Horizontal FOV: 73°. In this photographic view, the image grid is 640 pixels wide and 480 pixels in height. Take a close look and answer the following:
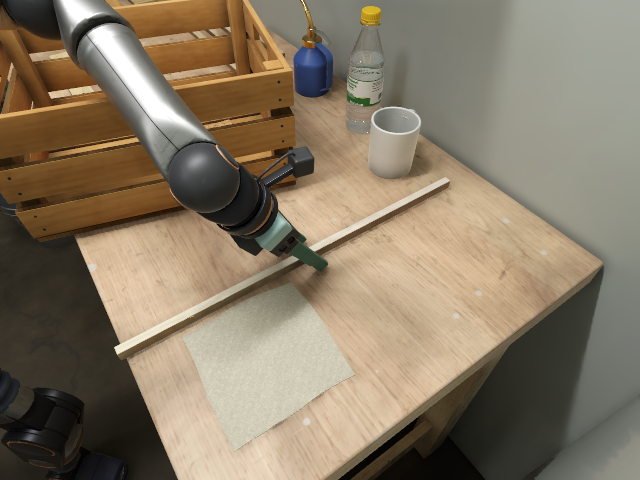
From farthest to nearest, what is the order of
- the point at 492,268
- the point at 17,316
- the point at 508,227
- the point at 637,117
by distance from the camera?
1. the point at 17,316
2. the point at 508,227
3. the point at 492,268
4. the point at 637,117

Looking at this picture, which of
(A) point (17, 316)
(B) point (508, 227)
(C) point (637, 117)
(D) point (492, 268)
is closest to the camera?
(C) point (637, 117)

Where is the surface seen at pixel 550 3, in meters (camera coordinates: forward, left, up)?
(0.543, -0.288, 0.296)

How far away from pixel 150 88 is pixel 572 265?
0.595 meters

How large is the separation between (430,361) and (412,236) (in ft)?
0.669

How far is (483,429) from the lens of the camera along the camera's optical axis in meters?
1.122

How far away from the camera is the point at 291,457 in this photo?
45.3 centimetres

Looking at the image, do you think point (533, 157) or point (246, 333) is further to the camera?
point (533, 157)

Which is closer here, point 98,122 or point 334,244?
point 98,122

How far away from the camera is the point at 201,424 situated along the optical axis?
1.556 ft

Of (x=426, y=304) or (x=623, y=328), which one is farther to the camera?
(x=623, y=328)

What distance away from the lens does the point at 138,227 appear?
2.197ft

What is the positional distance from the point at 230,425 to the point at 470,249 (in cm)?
40.9

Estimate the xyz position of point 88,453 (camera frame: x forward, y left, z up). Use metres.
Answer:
(1.188, 0.634, -0.584)

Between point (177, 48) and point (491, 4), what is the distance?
1.738 feet

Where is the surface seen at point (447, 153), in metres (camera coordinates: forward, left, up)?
(0.798, -0.234, 0.159)

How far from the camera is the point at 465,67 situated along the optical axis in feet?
2.263

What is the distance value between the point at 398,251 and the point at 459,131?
0.883 feet

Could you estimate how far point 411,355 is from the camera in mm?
530

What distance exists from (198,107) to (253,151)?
0.107 meters

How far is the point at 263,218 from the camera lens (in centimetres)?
46.4

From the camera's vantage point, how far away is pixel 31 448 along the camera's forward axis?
0.839 m

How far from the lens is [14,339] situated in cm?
151.6
